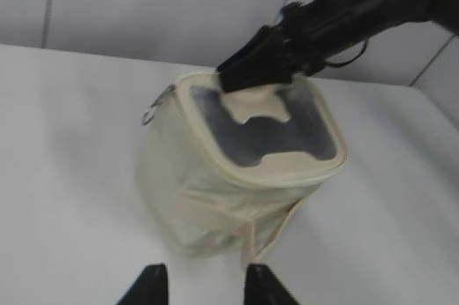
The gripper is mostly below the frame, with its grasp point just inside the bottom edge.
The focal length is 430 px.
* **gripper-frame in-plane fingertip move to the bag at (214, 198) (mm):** right: 12 and down: 88
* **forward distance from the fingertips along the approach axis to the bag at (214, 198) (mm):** 267
